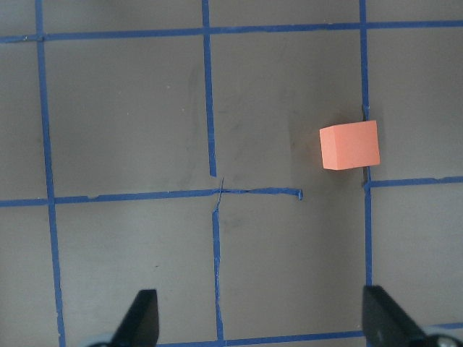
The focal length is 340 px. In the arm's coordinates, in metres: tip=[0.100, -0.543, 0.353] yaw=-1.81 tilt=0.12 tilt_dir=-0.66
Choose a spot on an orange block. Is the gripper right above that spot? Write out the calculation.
Orange block: pixel (349, 144)
Spot straight below the gripper: (232, 213)
Offset right in the image ≈ 0.158 m
Offset up in the image ≈ 0.096 m
Image right, in the arm's axes = (cos(yaw), sin(yaw)) = (cos(-1.81), sin(-1.81)) = (-0.237, -0.972)
Image up, in the arm's axes = (-sin(yaw), cos(yaw)) = (0.972, -0.237)
Move = offset right × image right + offset up × image up = 0.158 × (-0.237, -0.972) + 0.096 × (0.972, -0.237) = (0.056, -0.176) m
Target = tip + move = (0.100, -0.543) + (0.056, -0.176) = (0.156, -0.719) m
Length of the move = √(0.056² + (-0.176)²) = 0.185 m
Lined up (within 0.02 m)? 0.185 ≥ 0.02, so no
